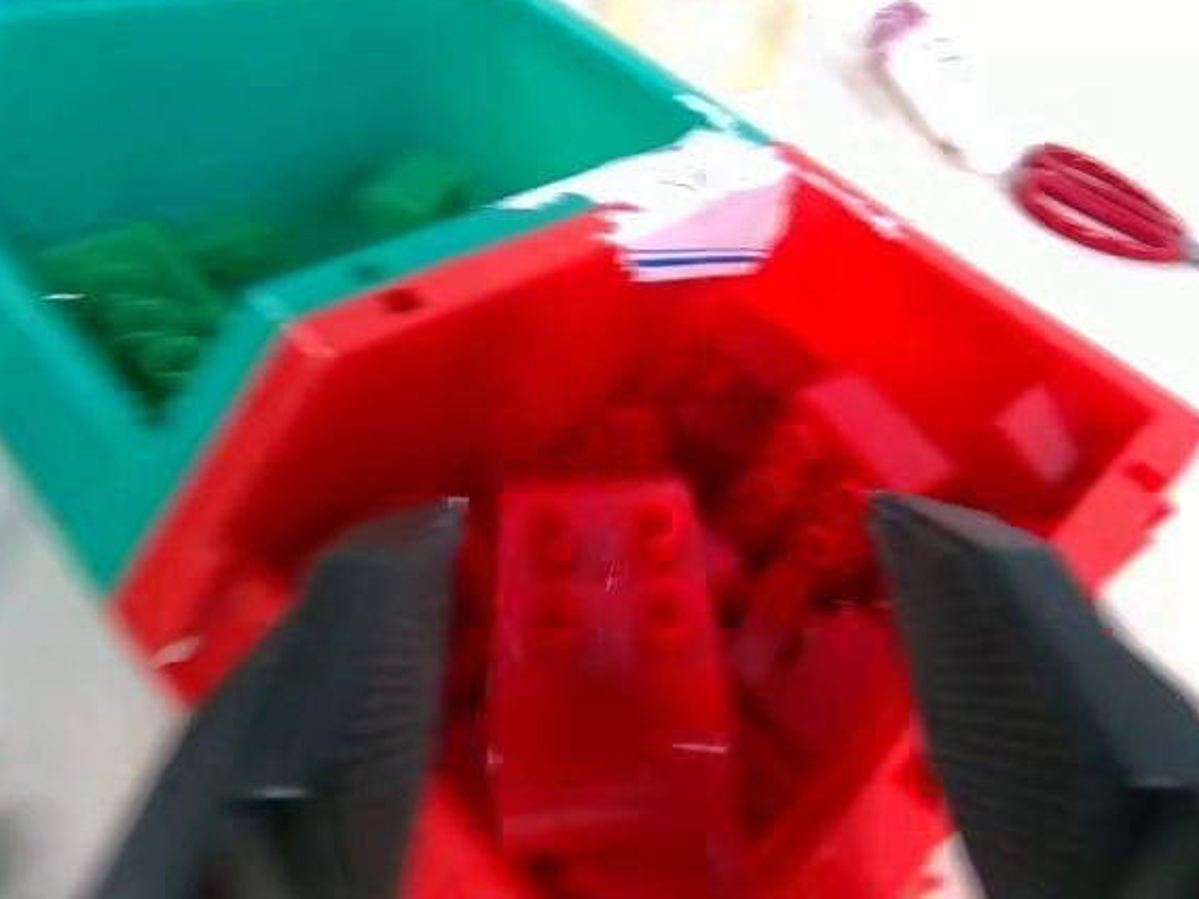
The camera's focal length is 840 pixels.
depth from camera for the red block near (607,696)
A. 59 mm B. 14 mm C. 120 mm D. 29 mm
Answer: C
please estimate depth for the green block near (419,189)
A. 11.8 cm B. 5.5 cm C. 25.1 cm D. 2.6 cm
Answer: C
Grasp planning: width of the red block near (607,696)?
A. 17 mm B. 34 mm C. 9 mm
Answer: B
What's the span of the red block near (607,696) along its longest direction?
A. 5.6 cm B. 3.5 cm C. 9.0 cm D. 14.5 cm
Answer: A
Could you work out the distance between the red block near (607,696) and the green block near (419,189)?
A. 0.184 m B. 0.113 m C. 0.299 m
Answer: A
